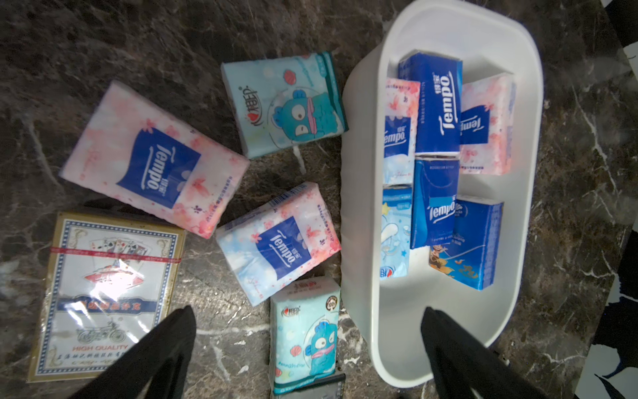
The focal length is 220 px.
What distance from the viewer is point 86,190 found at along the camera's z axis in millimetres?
130

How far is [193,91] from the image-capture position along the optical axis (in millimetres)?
145

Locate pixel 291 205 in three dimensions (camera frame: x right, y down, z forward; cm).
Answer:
(-1.4, 0.7, 15.0)

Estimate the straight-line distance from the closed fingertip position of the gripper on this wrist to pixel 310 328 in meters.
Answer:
0.082

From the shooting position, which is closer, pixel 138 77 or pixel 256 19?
pixel 138 77

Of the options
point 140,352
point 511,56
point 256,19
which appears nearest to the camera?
point 140,352

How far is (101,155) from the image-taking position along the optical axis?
10.9 cm

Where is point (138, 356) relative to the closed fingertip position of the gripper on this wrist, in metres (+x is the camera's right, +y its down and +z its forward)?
(-0.050, -0.007, -0.031)

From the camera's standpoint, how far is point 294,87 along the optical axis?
0.460 ft

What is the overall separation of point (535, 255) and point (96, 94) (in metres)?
0.524

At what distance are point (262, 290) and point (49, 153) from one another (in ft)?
0.458

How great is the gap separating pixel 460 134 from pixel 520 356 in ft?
1.292

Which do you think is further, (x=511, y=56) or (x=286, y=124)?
(x=511, y=56)

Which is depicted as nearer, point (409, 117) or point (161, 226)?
point (161, 226)

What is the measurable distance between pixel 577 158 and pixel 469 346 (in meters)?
0.465

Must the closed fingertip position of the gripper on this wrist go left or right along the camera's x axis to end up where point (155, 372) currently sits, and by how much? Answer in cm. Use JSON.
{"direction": "left", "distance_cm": 4.8}

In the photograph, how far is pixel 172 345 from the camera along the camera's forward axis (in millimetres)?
76

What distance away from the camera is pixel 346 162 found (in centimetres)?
17.4

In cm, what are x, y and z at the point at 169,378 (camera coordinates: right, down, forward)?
(-5.0, 6.0, 7.8)

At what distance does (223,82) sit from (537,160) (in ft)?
1.319

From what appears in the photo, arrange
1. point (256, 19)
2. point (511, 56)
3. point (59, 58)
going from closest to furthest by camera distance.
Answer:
1. point (59, 58)
2. point (256, 19)
3. point (511, 56)

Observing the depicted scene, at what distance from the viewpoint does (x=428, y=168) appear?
0.608 feet

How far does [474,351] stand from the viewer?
0.072 meters

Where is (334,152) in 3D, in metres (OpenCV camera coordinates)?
(0.018, -0.033, 0.188)

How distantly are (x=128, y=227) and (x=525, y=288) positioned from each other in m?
0.491

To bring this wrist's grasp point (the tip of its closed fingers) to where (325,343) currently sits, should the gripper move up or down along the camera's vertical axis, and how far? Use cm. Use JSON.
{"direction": "down", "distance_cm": 5.8}

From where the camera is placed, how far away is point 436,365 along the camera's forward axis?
8.9 centimetres
